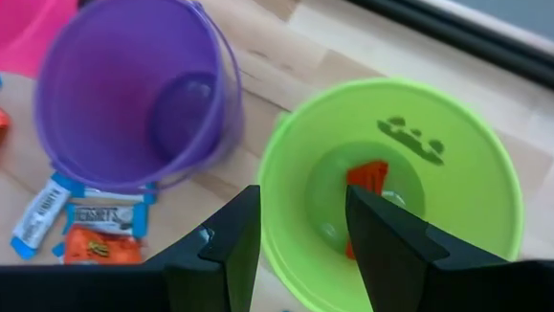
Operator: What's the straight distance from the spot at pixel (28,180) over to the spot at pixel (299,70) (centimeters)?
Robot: 33.1
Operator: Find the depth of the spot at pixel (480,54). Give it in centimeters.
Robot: 27.8
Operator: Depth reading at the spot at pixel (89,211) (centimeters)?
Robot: 33.0
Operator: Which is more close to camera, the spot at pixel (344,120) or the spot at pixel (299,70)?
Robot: spot at pixel (344,120)
